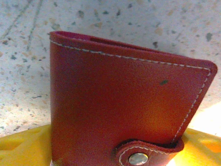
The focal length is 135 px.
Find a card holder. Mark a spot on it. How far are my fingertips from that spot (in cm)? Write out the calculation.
Where the fingertips would meet: at (112, 132), depth ≈ 9.3 cm
Card holder: at (120, 97), depth ≈ 5.3 cm
Ahead = object depth − fingertip depth = 5.3 − 9.3 = -4.0 cm
Right of the fingertips ≈ 0.3 cm
Down from the fingertips ≈ -2.9 cm
Distance = √(ahead² + right² + down²) = √((-4.0)² + 0.3² + (-2.9)²) = 4.9 cm
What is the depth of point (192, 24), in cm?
6.7
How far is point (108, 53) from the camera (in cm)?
4.6
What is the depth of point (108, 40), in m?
0.065
